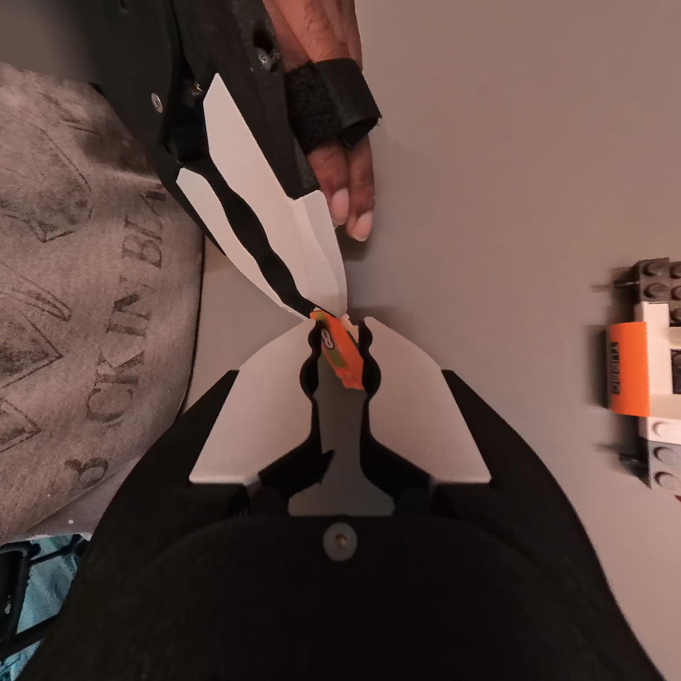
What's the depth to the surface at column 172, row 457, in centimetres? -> About 6.8 cm from the camera.
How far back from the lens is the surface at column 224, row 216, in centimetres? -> It's 13.0 cm away.
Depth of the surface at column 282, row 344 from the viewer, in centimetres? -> The surface at column 282, row 344 sits about 10.7 cm away.
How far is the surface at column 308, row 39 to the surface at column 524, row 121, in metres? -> 0.112 m
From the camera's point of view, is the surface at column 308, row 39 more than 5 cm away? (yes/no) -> yes
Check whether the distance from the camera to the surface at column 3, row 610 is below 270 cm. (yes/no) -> yes
